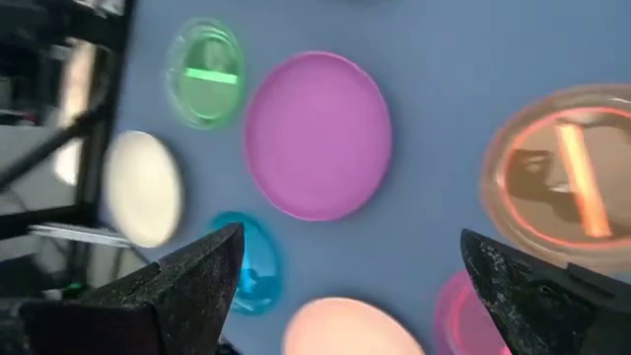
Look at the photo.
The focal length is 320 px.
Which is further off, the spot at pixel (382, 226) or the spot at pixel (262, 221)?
the spot at pixel (262, 221)
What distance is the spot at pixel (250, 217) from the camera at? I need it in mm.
458 mm
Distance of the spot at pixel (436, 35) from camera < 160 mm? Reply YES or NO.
NO
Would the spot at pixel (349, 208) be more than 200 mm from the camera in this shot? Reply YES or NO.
YES
